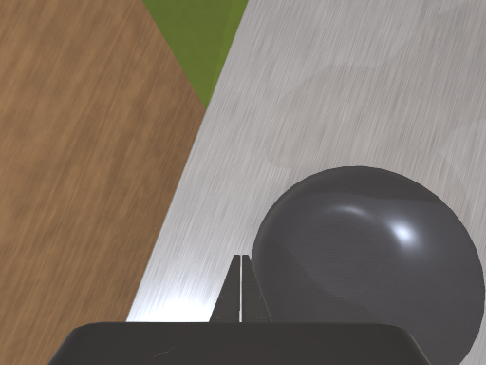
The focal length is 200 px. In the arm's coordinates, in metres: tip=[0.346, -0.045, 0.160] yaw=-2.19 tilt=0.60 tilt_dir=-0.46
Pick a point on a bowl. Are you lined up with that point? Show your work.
Bowl: pixel (372, 259)
Where the gripper would land if lowered vertically: (249, 237)
Gap right in the image ≈ 0.120 m
Gap up in the image ≈ -0.019 m
Image right, in the arm's axes = (cos(yaw), sin(yaw)) = (cos(-2.19), sin(-2.19)) = (-0.580, -0.814)
Image up, in the arm's axes = (-sin(yaw), cos(yaw)) = (0.814, -0.580)
Move = gap right × image right + gap up × image up = 0.120 × (-0.580, -0.814) + (-0.019) × (0.814, -0.580) = (-0.085, -0.087) m
Target = tip + move = (0.346, -0.045) + (-0.085, -0.087) = (0.261, -0.132) m
Distance to move = √((-0.085)² + (-0.087)²) = 0.122 m
Lined up (within 0.02 m)? 0.122 ≥ 0.02, so no
